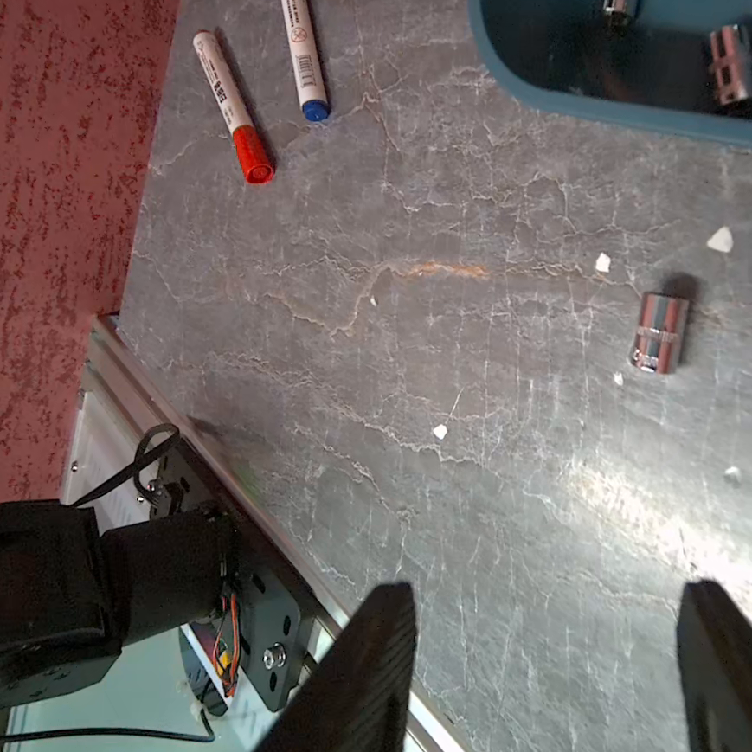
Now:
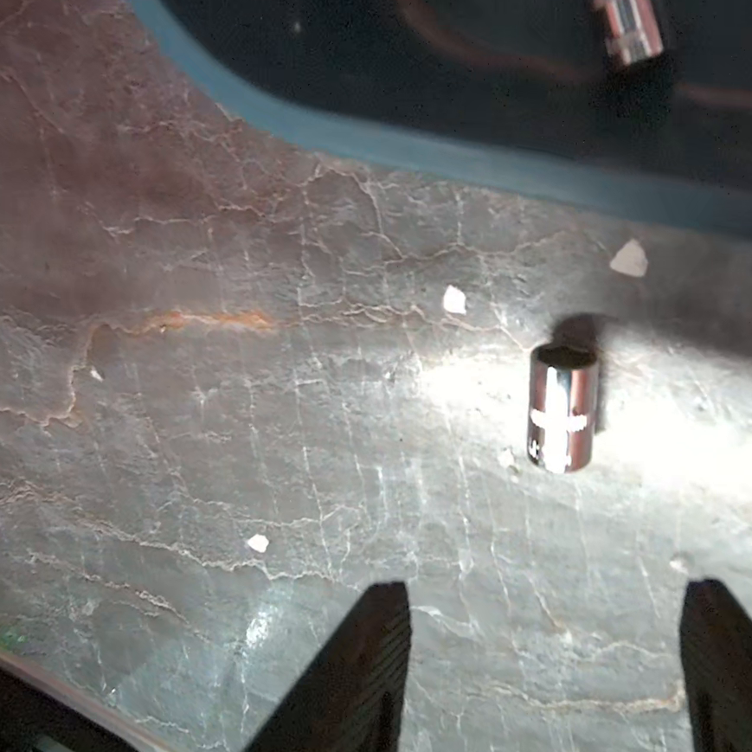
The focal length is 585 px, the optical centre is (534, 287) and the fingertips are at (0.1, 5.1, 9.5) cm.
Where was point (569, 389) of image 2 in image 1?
[665, 312]
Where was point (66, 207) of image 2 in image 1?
[387, 194]
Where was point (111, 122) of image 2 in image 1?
[426, 145]
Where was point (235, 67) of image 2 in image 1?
[518, 74]
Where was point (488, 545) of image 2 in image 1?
[594, 448]
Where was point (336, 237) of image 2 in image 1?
[537, 218]
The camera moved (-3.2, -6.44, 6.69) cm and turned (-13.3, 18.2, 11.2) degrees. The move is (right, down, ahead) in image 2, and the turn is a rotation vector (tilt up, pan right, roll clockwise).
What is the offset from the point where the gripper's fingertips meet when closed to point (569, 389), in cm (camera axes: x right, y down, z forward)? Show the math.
In image 1: (665, 312)
Lens distortion: small
Without the rotation = (665, 312) rotated by (13.3, -18.2, -11.2) degrees = (467, 168)
Shift in y = 168 - 389 = -221 px
Pixels from centre = 168 - 287 = -119 px
Depth = (focal length · move down - pixels from centre · move ahead) / shift = (585 · (-6.44) - (-119) · 6.69) / (-221) = (-3767.4 - (-796.11)) / (-221) = -2971.29 / (-221) = 13.4 cm
Right of the camera = (x - centre x) · depth / focal length = (569 - 534) · 13.4 / 585 = 0.8 cm
Down from the camera = (y - centre y) · depth / focal length = (389 - 287) · 13.4 / 585 = 2.3 cm
From the fingertips = (right, down, depth) - fingertips = (0.8, 2.3, 13.4) - (0.1, 5.1, 9.5) = (0.7, -2.8, 3.9) cm
Would closing now pinch that exact spot? no
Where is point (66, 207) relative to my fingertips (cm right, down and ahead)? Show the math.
In image 1: (387, 194)
Lens distortion: small
Without the rotation = (387, 194) rotated by (13.3, -18.2, -11.2) degrees = (110, 78)
Shift in y = 78 - 207 = -129 px
Pixels from centre = 78 - 287 = -209 px
Depth = (focal length · move down - pixels from centre · move ahead) / shift = (585 · (-6.44) - (-209) · 6.69) / (-129) = (-3767.4 - (-1398.21)) / (-129) = -2369.19 / (-129) = 18.4 cm
Right of the camera = (x - centre x) · depth / focal length = (66 - 534) · 18.4 / 585 = -14.7 cm
Down from the camera = (y - centre y) · depth / focal length = (207 - 287) · 18.4 / 585 = -2.5 cm
From the fingertips = (right, down, depth) - fingertips = (-14.7, -2.5, 18.4) - (0.1, 5.1, 9.5) = (-14.8, -7.6, 8.9) cm
Would closing now pinch that exact spot? no
